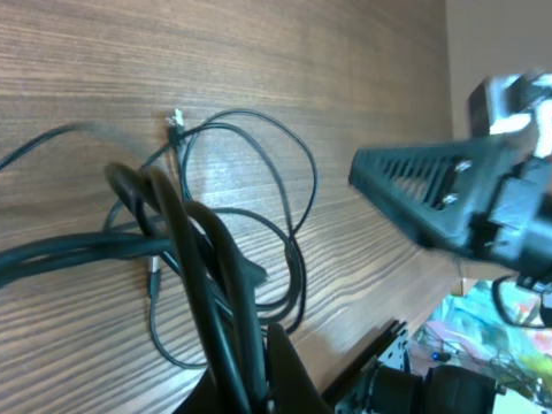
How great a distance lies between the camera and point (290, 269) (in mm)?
416

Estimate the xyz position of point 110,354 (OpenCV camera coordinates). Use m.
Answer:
(-0.117, 0.105, 0.259)

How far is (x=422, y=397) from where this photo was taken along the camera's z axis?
443 mm

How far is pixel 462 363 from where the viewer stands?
2.356 meters

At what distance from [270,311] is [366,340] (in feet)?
0.758

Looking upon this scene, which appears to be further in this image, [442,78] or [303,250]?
[442,78]

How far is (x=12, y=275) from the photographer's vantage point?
213mm

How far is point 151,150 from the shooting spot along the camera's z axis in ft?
0.934

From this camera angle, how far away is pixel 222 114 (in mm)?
341

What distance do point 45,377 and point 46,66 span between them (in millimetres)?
196

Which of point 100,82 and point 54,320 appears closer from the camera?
point 54,320

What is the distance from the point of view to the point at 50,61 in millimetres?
230

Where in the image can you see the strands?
(194, 248)

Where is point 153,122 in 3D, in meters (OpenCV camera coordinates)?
(-0.095, -0.066, 0.286)

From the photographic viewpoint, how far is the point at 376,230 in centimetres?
57.9

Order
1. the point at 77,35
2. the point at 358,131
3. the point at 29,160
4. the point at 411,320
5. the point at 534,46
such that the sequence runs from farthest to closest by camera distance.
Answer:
the point at 534,46 > the point at 411,320 > the point at 358,131 > the point at 77,35 > the point at 29,160

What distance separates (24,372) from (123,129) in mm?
169

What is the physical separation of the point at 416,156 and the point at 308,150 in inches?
8.35
